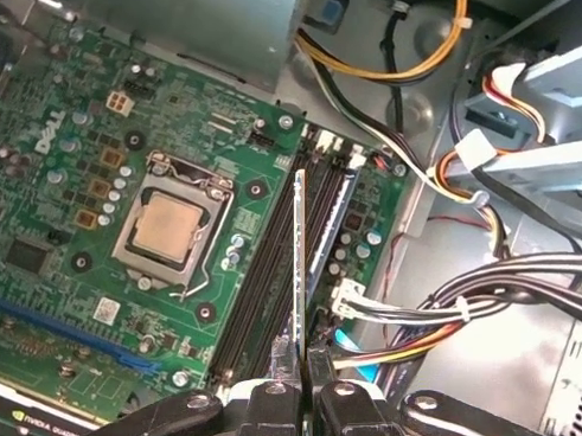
| the CPU socket width (real) | 5.0 cm |
